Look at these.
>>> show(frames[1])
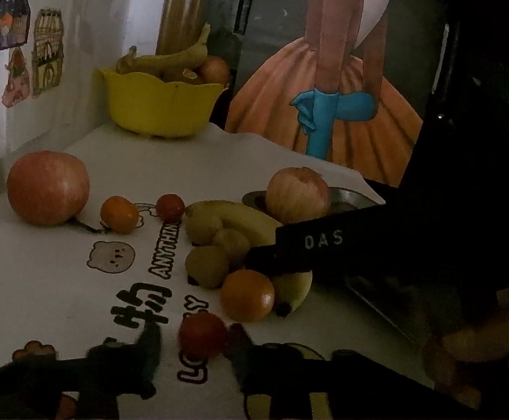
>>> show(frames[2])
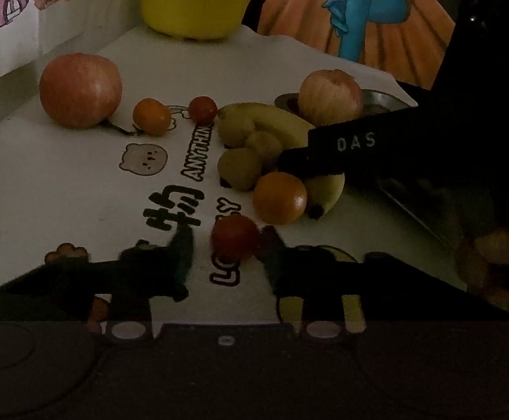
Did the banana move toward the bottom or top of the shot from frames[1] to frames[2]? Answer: top
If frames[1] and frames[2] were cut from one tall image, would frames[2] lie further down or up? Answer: down
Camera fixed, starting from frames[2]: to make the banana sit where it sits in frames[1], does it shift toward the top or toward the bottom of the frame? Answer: toward the bottom
